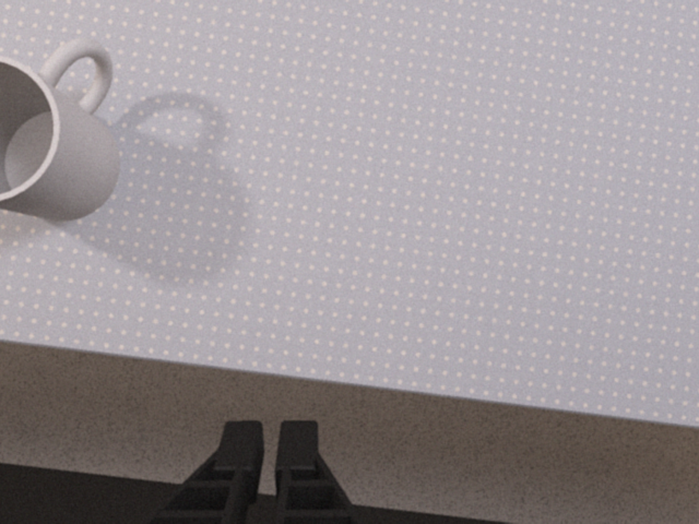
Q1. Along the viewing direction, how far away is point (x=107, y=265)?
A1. approx. 31.4cm

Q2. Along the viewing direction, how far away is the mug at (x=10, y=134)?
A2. approx. 30.5cm

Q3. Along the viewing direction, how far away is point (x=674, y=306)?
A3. approx. 34.5cm

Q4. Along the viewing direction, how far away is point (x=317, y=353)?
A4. approx. 32.3cm

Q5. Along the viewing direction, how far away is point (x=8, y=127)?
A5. approx. 30.0cm

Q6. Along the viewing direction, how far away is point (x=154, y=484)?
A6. approx. 87.5cm

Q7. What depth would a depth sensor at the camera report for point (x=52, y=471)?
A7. approx. 86.4cm

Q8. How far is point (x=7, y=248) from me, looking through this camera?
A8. approx. 30.9cm

